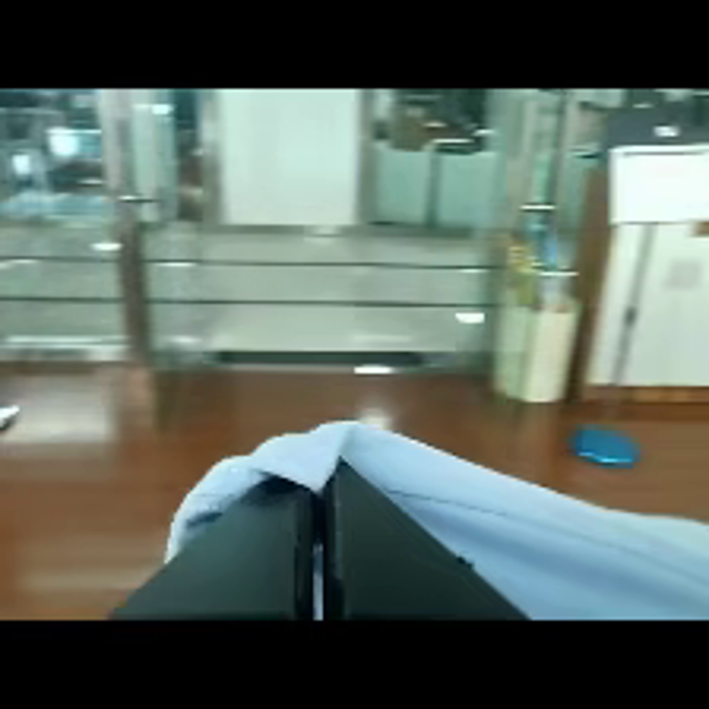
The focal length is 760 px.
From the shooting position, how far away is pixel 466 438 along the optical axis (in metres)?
1.335

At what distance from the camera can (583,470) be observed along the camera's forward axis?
1.263 meters

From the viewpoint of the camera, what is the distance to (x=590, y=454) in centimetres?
129.9

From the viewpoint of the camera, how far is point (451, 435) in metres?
1.345

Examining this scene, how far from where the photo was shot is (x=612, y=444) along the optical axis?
4.387ft

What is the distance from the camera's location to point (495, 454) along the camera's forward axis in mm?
1296

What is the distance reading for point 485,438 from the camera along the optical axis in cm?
133.8
